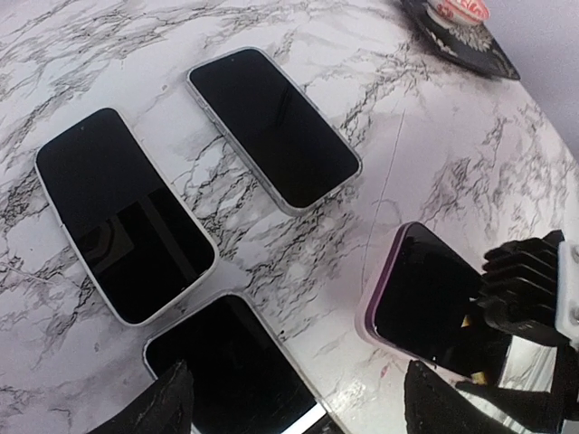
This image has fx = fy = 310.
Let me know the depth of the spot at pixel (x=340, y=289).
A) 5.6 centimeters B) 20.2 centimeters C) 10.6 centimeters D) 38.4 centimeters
B) 20.2 centimeters

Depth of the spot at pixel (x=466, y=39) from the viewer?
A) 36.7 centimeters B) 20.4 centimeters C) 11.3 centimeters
A) 36.7 centimeters

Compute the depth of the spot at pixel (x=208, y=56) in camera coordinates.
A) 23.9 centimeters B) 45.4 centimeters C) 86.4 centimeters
A) 23.9 centimeters

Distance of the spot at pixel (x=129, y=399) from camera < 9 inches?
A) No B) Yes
B) Yes

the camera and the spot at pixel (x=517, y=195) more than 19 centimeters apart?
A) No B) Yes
B) Yes

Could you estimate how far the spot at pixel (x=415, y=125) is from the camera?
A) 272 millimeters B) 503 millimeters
A) 272 millimeters

